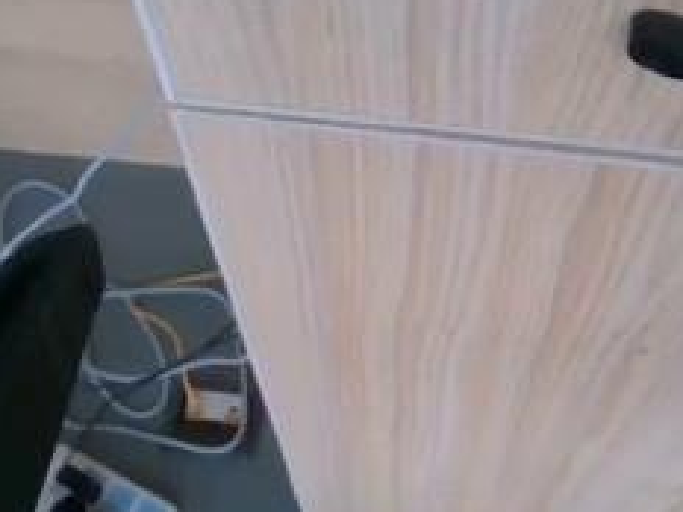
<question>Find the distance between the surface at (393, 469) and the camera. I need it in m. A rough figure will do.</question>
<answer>about 0.79 m</answer>
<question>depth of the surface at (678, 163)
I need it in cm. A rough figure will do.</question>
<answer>about 36 cm</answer>
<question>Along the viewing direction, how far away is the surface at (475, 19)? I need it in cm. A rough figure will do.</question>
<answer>about 31 cm</answer>
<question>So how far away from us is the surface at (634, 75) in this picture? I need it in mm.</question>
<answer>about 320 mm</answer>
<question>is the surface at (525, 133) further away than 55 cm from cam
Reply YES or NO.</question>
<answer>NO</answer>
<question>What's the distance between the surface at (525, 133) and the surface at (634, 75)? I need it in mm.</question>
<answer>about 50 mm</answer>
